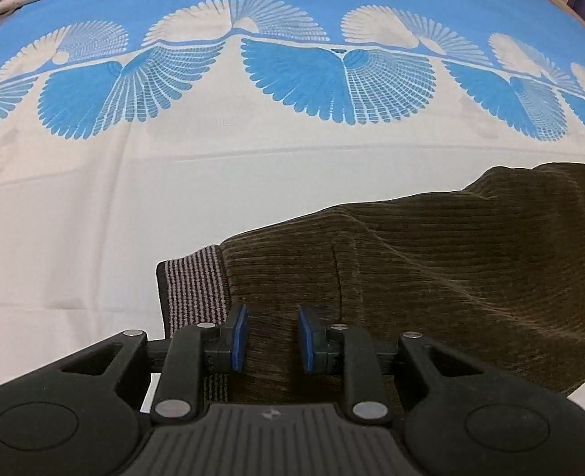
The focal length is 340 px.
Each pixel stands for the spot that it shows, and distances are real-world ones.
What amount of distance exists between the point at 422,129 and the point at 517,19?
67.4cm

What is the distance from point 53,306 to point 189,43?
14.50 inches

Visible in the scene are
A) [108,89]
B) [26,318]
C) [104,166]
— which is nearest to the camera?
[26,318]

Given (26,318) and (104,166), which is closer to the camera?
(26,318)

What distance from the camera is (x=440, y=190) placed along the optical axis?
317 mm

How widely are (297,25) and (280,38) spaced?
51 millimetres

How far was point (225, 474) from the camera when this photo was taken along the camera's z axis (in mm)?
44

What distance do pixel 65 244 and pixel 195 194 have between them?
0.435 ft

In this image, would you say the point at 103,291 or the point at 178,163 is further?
the point at 178,163

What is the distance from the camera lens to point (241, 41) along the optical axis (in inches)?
15.56

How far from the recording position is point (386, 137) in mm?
339

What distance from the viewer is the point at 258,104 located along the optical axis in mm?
343

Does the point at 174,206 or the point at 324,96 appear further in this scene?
the point at 324,96

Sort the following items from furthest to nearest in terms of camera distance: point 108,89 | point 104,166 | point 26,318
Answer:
point 108,89 → point 104,166 → point 26,318

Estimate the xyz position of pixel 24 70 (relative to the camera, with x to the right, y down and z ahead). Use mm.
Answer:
(-431, -271, 362)

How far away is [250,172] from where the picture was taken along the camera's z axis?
304mm

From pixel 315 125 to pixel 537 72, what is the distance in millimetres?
529

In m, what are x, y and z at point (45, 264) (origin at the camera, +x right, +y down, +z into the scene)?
(-0.226, 0.026, 0.247)

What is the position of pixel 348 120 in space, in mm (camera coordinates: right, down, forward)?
(62, -127, 345)

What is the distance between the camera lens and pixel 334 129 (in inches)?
13.23

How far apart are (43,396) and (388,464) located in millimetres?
71

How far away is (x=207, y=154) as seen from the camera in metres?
0.31

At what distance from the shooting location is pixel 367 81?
1.243 ft
